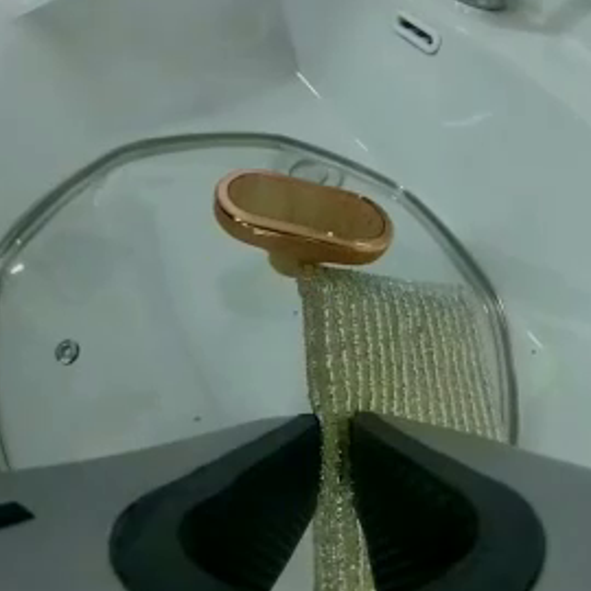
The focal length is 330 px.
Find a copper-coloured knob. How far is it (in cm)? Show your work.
Position in the image: (303, 217)
Edges: (215, 207), (386, 248)
Apparent span = √((386 − 215)² + (248 − 207)²) = 176 px
Actual span ≈ 6.9 cm
Depth = focal length × actual span / apparent span = 330 × 6.9 / 176 = 12.9 cm
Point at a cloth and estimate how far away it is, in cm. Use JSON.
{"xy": [408, 355], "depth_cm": 12.7}
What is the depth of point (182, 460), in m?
0.071
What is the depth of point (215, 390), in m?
0.206
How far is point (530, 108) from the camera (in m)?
0.181
